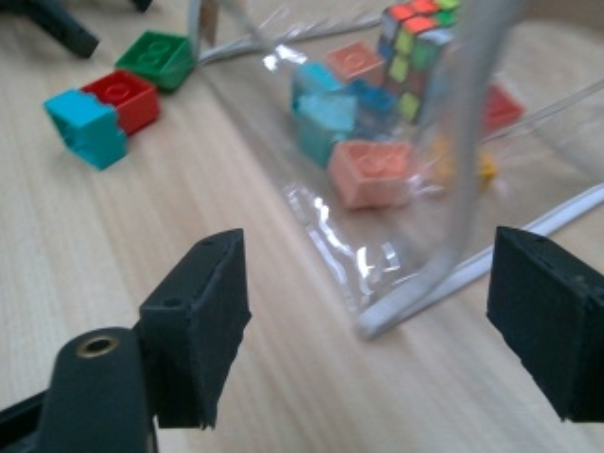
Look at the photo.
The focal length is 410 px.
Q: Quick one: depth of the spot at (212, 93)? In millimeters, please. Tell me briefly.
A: The camera is separated from the spot at (212, 93) by 291 millimeters.
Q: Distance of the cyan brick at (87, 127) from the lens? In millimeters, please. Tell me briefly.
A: From where the picture was taken, the cyan brick at (87, 127) is about 222 millimeters away.
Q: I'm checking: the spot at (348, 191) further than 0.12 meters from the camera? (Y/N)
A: Y
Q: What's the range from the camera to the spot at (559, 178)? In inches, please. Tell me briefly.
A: The spot at (559, 178) appears at a camera distance of 9.9 inches.
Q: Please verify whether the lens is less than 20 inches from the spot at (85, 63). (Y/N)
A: Y
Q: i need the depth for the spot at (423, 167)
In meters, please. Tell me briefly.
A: The spot at (423, 167) sits 0.254 meters from the camera.
